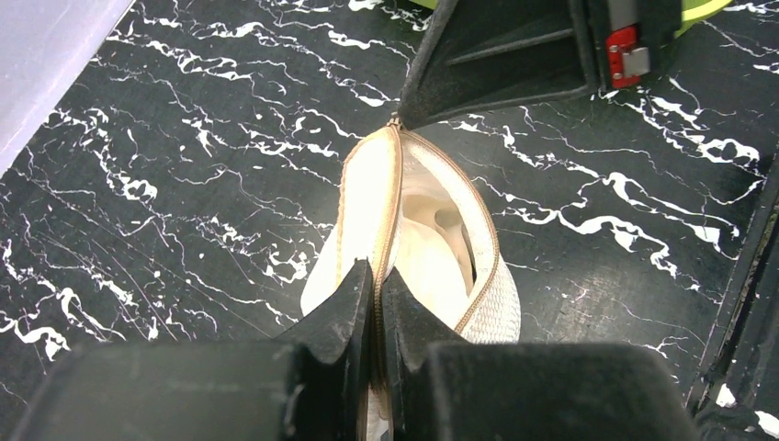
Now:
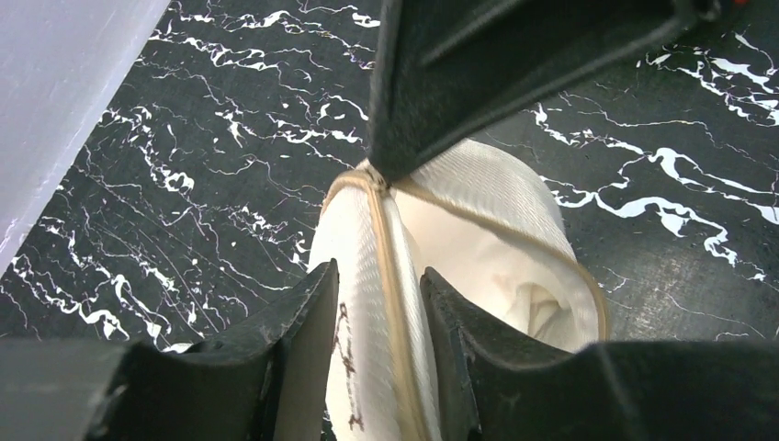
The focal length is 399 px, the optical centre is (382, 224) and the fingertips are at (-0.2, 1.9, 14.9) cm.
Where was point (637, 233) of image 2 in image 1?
[595, 248]
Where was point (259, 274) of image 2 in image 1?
[229, 287]
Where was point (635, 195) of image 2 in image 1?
[592, 214]
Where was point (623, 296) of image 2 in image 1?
[584, 305]
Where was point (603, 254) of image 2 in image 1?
[566, 267]
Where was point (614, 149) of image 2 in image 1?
[573, 172]
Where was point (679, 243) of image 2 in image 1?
[630, 258]
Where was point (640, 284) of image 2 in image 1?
[599, 294]
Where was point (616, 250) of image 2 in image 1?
[578, 263]
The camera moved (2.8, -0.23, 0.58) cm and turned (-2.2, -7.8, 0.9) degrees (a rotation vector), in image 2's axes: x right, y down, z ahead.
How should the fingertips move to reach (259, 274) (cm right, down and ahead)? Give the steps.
In image 1: (229, 287)
Lens distortion: small
Corrected for the turn = (229, 287) rotated by (2.2, 7.8, -0.9) degrees = (290, 271)
Parallax in x = 290 - 259 = 31 px
Pixels from centre = 290 - 382 = -92 px
Depth = (focal length × move right - pixels from centre × move ahead) / parallax = (399 × 2.8 - (-92) × 0.58) / 31 = (1117.2 - (-53.36)) / 31 = 1170.56 / 31 = 37.8 cm
Right of the camera = (x - centre x) × depth / focal length = (259 - 382) × 37.8 / 399 = -11.7 cm
Down from the camera = (y - centre y) × depth / focal length = (274 - 224) × 37.8 / 399 = 4.7 cm
Offset = (right, down, depth) - fingertips = (-11.7, 4.7, 37.8) - (-0.2, 1.9, 14.9) = (-11.5, 2.8, 22.9) cm
Between the fingers? no
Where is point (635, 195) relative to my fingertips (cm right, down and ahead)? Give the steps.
In image 1: (592, 214)
Lens distortion: small
Corrected for the turn = (592, 214) rotated by (2.2, 7.8, -0.9) degrees = (667, 193)
Parallax in x = 667 - 635 = 32 px
Pixels from centre = 667 - 382 = 285 px
Depth = (focal length × move right - pixels from centre × move ahead) / parallax = (399 × 2.8 - 285 × 0.58) / 32 = (1117.2 - 165.3) / 32 = 951.9 / 32 = 29.7 cm
Right of the camera ≈ 19.0 cm
Down from the camera ≈ -2.2 cm
Offset = (right, down, depth) - fingertips = (19.0, -2.2, 29.7) - (-0.2, 1.9, 14.9) = (19.2, -4.1, 14.8) cm
Between the fingers? no
